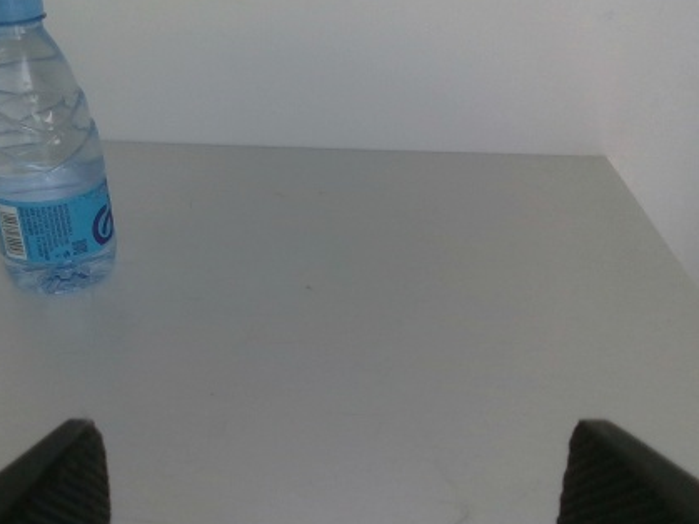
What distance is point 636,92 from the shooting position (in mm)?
617

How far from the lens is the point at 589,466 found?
0.363ft

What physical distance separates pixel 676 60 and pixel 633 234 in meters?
0.17

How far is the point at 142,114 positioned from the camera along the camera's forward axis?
61.8 centimetres

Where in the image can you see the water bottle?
(45,152)

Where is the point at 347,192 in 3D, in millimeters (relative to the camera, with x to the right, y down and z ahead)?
(-1, -52, 566)

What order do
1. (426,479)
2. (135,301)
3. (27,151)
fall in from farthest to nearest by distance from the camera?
(135,301) > (27,151) > (426,479)

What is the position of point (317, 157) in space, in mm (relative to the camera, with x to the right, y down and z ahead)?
(-26, -86, 625)

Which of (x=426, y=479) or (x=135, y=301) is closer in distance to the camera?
(x=426, y=479)

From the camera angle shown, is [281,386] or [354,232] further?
[354,232]

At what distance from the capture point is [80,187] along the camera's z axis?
0.40m

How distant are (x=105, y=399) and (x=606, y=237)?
340 mm

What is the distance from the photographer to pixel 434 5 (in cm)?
57.9

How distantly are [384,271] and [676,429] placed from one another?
0.18m

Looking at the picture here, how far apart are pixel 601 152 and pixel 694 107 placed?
0.07 meters

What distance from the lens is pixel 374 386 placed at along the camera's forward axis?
0.36m

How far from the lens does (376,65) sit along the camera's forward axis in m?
0.60

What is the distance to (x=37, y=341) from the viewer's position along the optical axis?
381 millimetres
